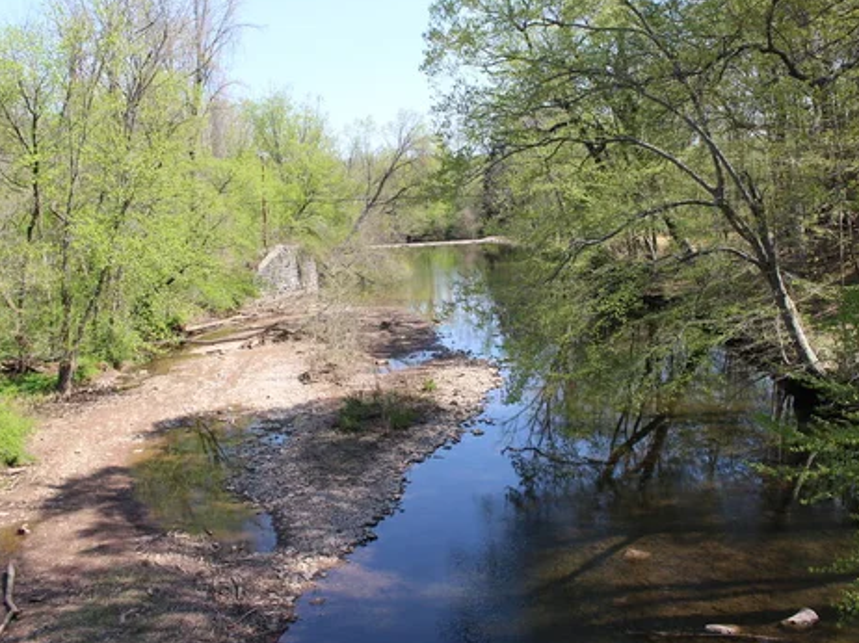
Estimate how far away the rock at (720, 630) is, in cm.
721.5
